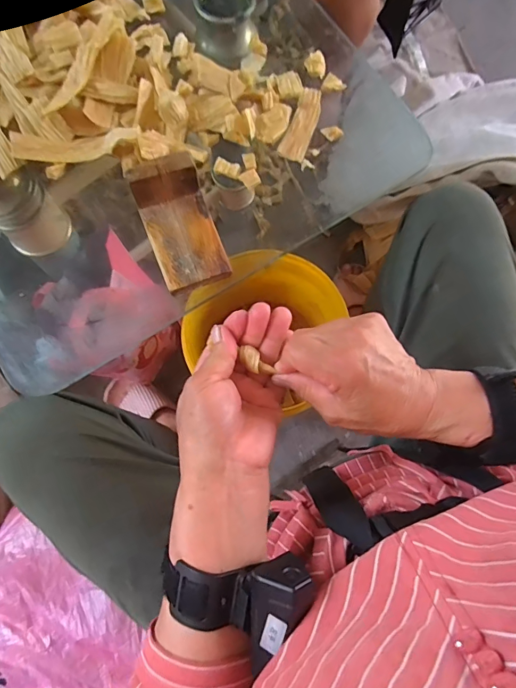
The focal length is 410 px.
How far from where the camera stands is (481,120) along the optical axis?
805 mm

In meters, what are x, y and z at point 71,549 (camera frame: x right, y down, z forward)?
(-0.168, 0.186, 0.365)

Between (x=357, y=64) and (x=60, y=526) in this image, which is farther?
(x=357, y=64)

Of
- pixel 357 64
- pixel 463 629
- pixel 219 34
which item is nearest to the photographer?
pixel 463 629

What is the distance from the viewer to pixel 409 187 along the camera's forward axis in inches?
28.70

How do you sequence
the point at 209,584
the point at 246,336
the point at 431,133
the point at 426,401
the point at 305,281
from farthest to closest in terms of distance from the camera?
the point at 431,133, the point at 305,281, the point at 246,336, the point at 426,401, the point at 209,584

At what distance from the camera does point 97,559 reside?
36.0cm

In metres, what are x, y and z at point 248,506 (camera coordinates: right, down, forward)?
(-0.006, 0.106, 0.263)

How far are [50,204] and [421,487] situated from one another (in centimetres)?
53.5

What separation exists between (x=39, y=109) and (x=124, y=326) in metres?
0.28

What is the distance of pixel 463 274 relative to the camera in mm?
408

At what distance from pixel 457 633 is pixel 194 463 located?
0.543 feet

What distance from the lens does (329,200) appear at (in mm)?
433

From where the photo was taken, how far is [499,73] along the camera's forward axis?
3.530ft

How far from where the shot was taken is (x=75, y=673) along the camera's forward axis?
572 mm

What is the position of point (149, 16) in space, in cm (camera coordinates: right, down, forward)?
(-12.1, -36.4, 48.9)

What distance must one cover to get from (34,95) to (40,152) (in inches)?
2.39

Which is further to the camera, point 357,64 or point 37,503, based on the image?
point 357,64

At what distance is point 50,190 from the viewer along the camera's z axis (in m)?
0.54

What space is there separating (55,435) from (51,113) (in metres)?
0.32

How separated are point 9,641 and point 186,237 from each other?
0.65 meters

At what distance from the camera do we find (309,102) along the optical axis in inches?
18.06
